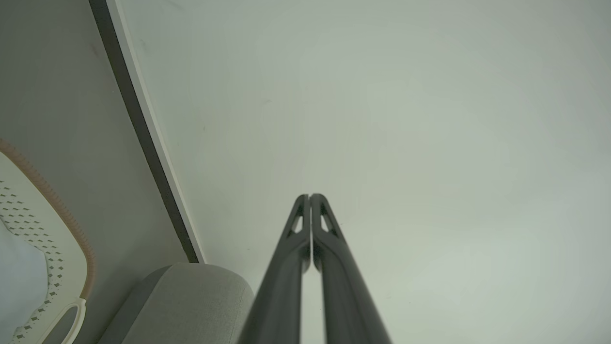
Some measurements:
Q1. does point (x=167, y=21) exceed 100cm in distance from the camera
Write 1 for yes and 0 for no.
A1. 0

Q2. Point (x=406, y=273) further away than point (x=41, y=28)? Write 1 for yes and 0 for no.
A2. 1

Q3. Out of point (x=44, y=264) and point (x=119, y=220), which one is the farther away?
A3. Point (x=119, y=220)

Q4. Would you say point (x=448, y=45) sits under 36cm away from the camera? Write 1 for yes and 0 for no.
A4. 0

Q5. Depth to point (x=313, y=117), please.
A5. 57.4cm

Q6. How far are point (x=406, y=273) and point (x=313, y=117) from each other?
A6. 68.7cm

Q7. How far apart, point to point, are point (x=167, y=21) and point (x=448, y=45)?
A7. 57.9cm

